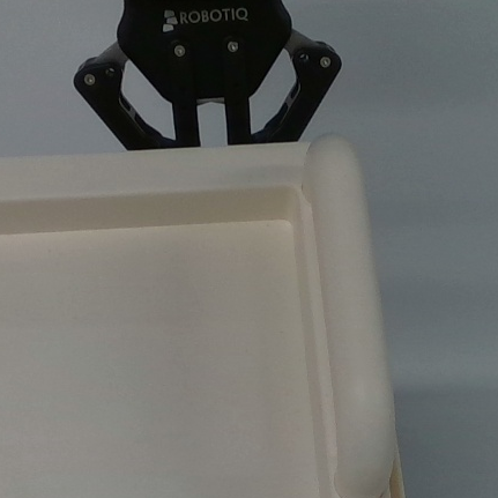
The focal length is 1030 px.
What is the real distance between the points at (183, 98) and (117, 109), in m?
0.033
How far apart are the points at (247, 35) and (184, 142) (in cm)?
6.0
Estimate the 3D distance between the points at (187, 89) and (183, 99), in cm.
0.5
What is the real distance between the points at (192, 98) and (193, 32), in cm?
3.1
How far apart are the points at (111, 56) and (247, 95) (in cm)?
6.9
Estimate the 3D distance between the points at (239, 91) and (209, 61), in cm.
2.0
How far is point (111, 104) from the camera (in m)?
0.499
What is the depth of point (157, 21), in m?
0.486
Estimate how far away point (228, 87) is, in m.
0.494
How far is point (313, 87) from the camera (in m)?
0.501
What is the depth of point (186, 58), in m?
0.485
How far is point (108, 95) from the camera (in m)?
0.497
